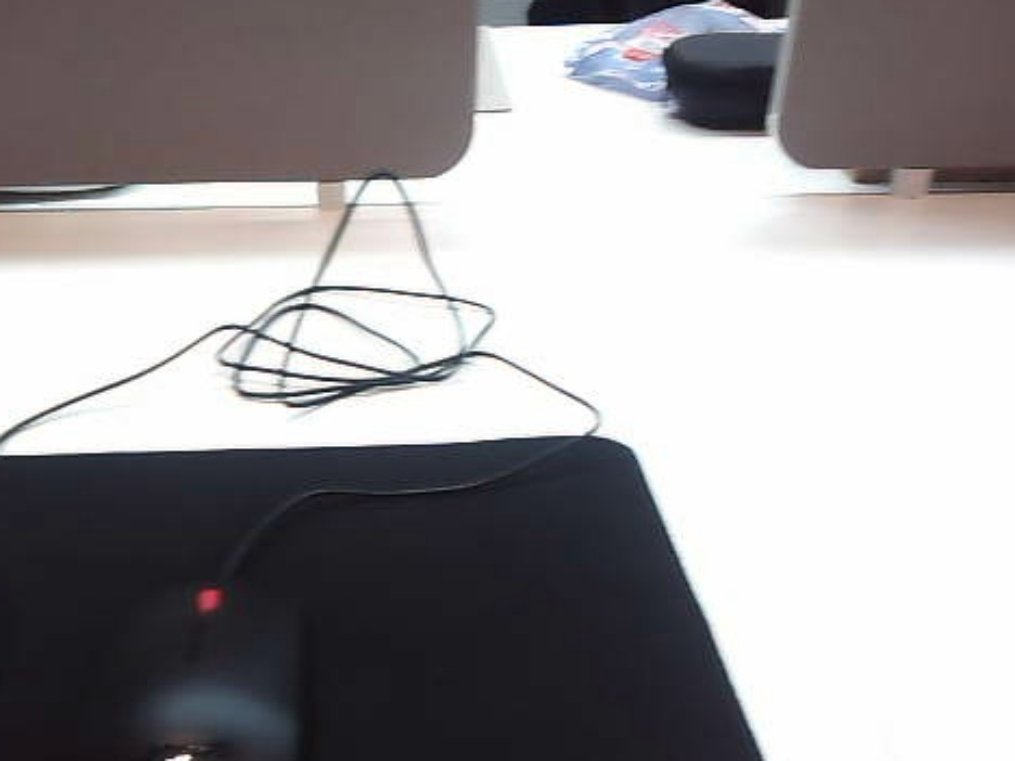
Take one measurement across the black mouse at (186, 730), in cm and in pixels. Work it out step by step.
Physical span ~ 5.4 cm
Edge pixels: (90, 730), (298, 730)
Apparent span = 298 - 90 = 208 px
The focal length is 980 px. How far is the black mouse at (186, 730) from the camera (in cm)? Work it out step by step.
Depth = focal length * physical span / apparent span = 980 * 5.4 / 208 = 25.4 cm
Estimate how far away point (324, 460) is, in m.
0.41
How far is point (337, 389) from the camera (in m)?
0.47
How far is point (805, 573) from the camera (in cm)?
34.6
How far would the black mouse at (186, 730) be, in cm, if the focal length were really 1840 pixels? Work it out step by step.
Depth = focal length * physical span / apparent span = 1840 * 5.4 / 208 = 47.8 cm
